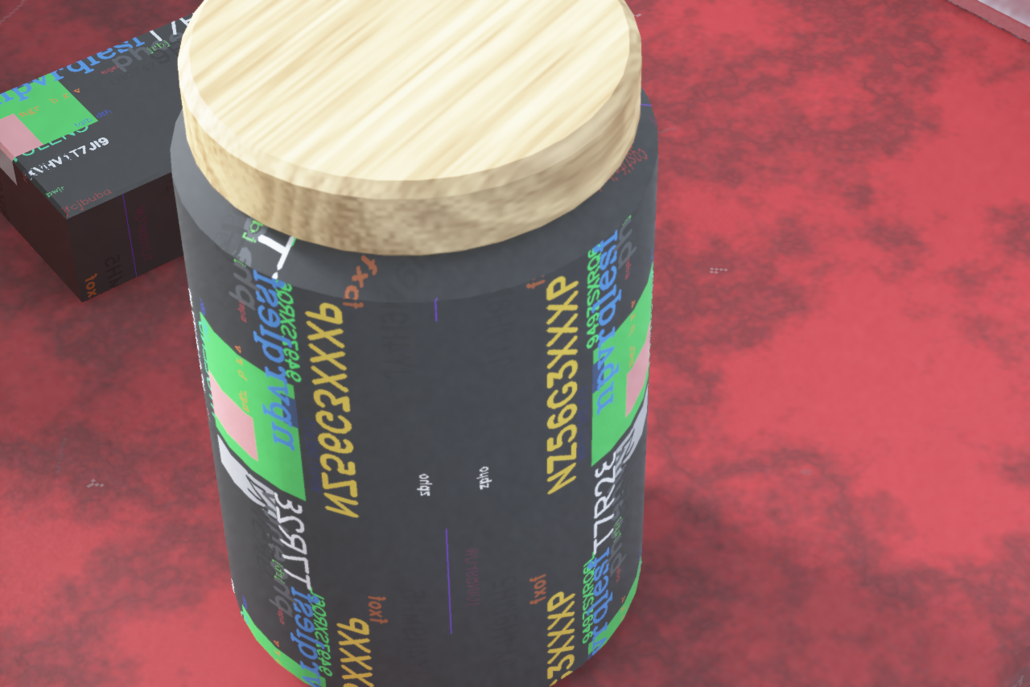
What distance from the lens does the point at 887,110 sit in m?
0.565

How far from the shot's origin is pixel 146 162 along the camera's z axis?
51.3 cm

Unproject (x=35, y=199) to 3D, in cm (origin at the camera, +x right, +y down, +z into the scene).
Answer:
(-10.6, -3.2, 51.3)

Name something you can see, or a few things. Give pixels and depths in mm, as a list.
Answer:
- jar (422, 327): 360 mm

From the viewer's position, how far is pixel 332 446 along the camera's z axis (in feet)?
1.253

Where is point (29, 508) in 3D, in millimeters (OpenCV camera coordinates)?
(-99, 34, 474)

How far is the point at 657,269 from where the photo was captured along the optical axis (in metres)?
0.525

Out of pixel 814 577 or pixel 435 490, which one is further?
pixel 814 577

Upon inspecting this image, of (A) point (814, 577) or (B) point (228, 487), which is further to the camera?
(A) point (814, 577)

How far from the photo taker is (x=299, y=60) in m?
0.368

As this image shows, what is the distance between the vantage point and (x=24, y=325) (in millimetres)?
514

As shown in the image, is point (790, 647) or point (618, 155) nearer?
point (618, 155)

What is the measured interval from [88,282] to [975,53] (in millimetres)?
228

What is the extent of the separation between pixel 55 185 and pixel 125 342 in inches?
1.48

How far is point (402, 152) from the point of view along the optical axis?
0.351 metres

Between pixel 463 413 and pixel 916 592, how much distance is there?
125 mm

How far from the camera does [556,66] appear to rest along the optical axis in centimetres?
36.6

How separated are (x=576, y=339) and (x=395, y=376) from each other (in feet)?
0.100
